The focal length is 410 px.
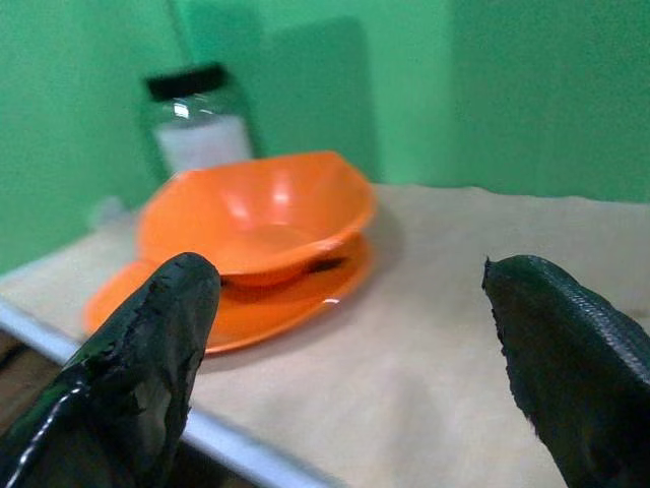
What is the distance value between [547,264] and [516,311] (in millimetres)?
11

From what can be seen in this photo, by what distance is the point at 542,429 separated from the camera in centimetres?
7.8

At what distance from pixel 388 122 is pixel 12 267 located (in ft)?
1.436

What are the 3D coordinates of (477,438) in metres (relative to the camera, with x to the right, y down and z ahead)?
(0.072, 0.094, 0.193)

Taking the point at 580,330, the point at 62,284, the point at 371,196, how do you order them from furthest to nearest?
the point at 62,284
the point at 371,196
the point at 580,330

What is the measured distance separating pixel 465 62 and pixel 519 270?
13.45 inches

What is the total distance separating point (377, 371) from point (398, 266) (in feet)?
0.352

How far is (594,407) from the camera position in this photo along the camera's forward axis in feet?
0.209

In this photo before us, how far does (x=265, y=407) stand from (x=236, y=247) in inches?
6.77

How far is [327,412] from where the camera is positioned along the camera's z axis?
0.722ft

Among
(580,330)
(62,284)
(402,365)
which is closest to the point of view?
(580,330)

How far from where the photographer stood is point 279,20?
0.453m

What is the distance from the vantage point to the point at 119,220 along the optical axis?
52.0cm

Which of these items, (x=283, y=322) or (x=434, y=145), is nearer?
(x=283, y=322)

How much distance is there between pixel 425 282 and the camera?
0.304 metres

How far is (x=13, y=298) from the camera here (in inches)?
15.58

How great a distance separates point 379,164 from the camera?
0.468m

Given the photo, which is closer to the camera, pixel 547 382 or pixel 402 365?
pixel 547 382

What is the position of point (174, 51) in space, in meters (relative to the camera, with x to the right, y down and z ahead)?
(-0.199, -0.247, 0.541)

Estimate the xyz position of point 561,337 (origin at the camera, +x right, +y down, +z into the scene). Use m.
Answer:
(0.040, 0.017, 0.070)

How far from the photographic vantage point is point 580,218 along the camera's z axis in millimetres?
349

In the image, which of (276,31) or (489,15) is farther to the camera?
(276,31)

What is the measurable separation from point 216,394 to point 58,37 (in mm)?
441
